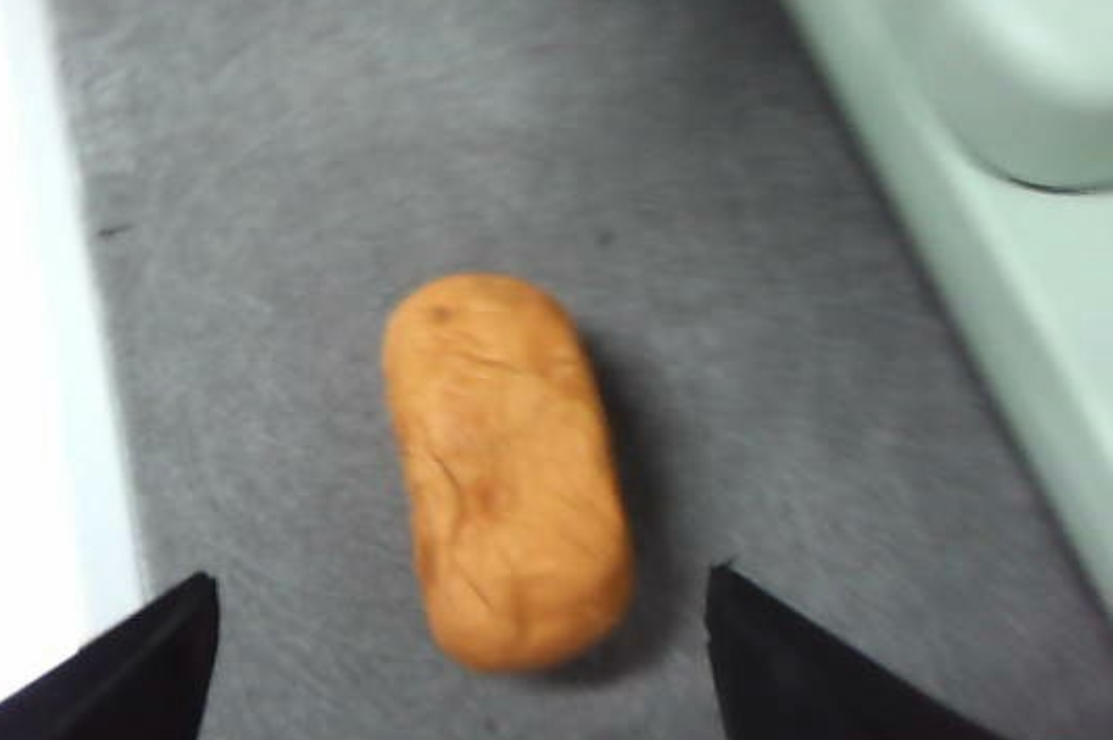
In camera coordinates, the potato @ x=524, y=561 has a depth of seven inches.
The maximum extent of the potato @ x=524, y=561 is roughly three inches.
